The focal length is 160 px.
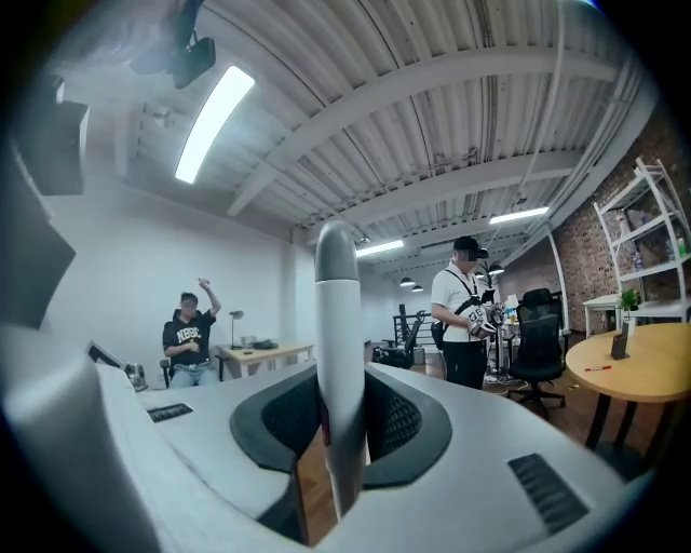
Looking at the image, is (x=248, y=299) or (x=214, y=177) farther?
(x=248, y=299)

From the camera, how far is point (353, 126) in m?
2.147

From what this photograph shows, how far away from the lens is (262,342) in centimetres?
286.5

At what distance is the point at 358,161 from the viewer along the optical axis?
2.859 meters

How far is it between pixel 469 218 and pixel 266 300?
281.04 inches

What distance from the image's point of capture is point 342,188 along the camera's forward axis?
3.618 metres

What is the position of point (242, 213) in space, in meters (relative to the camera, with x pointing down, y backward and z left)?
(-1.540, -3.744, 2.640)

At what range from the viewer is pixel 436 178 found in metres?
3.114

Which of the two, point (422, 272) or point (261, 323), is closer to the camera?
point (261, 323)

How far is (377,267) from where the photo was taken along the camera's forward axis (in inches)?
343.69

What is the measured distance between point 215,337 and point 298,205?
376.9cm

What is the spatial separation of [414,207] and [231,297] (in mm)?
4774

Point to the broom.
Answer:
[338,325]

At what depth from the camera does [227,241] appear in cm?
340.8

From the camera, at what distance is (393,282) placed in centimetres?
878.0

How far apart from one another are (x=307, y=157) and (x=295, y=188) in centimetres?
93.7

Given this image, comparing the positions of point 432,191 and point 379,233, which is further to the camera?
point 379,233

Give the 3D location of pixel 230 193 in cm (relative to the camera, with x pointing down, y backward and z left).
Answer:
(-189.3, -326.9, 272.8)
